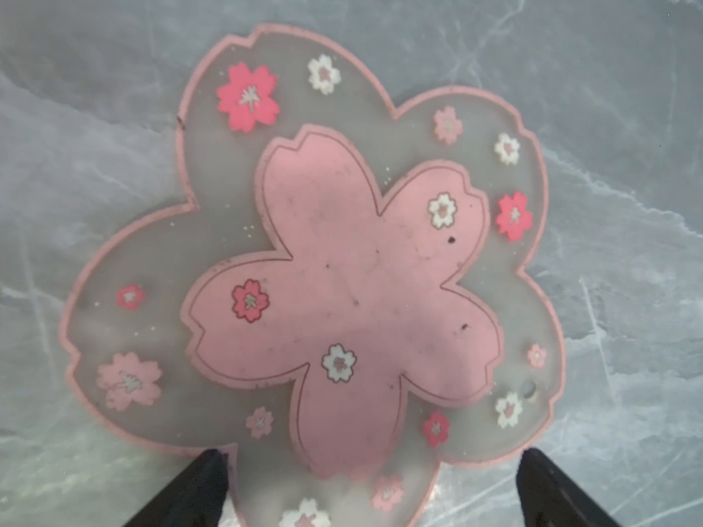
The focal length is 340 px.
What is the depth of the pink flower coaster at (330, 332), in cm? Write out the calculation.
Physical size: about 14.0 cm
Edge pixels: (233, 491), (462, 87)
Apparent size = sqrt((462 - 233)^2 + (491 - 87)^2) = 464 px
Depth = focal length * physical size / apparent size = 340 * 14.0 / 464 = 10.3 cm
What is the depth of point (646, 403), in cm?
13.7
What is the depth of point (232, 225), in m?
0.098
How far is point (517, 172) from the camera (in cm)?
12.0
